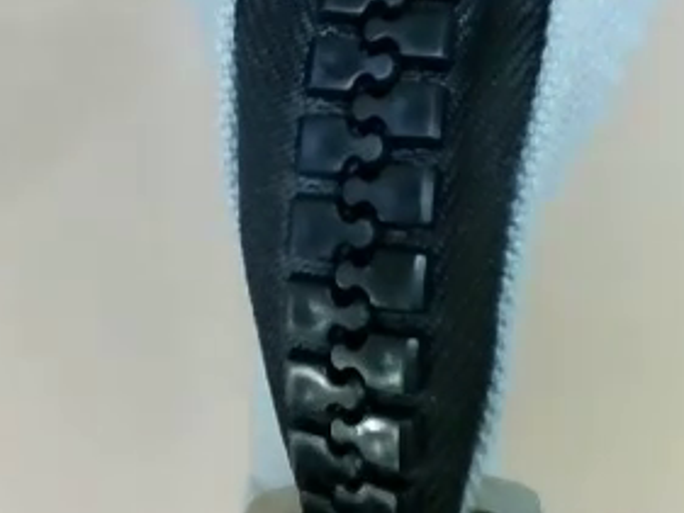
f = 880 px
- distant one of the point at (475,127), the point at (47,429): point at (47,429)
- camera depth of the point at (656,98) (cm): 34
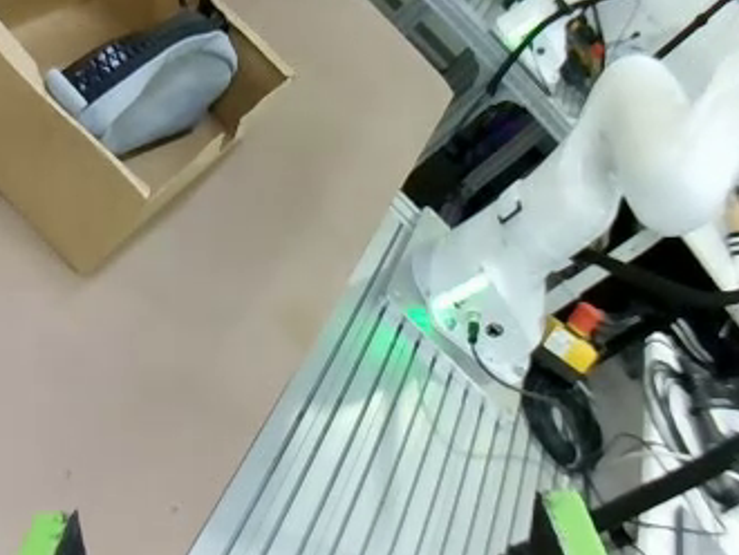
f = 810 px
- distant one of the point at (507,238), the point at (513,88): point at (513,88)
- camera depth of the point at (581,542) (cm): 12
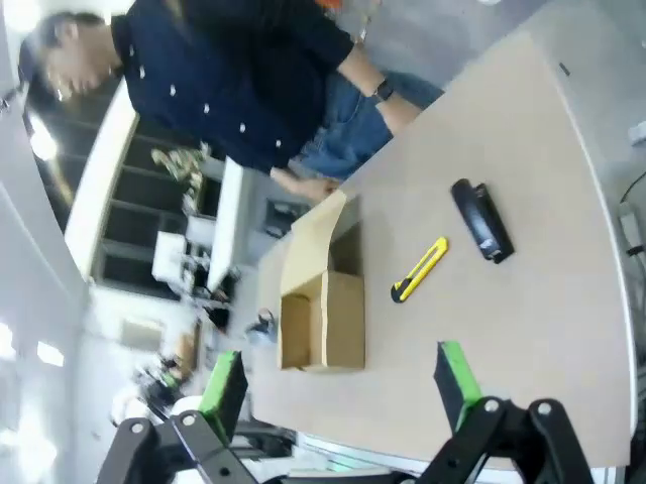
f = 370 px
- distant one of the point at (541,31), the point at (422,72): point at (422,72)
- camera depth of the point at (122,52) (cm): 64
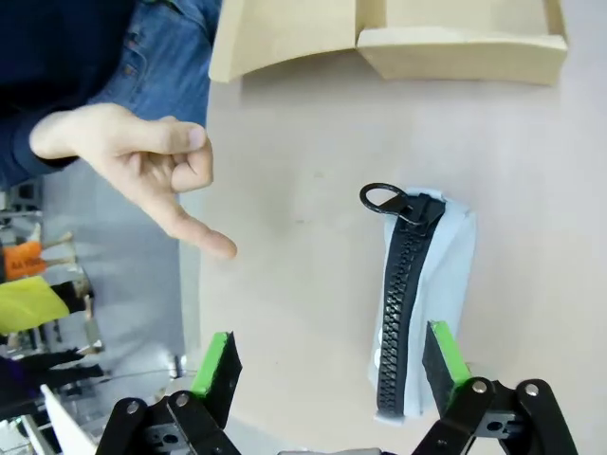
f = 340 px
- distant one of the point at (24,212), the point at (562,271): point at (24,212)
- camera depth of the point at (318,429) (cm): 41
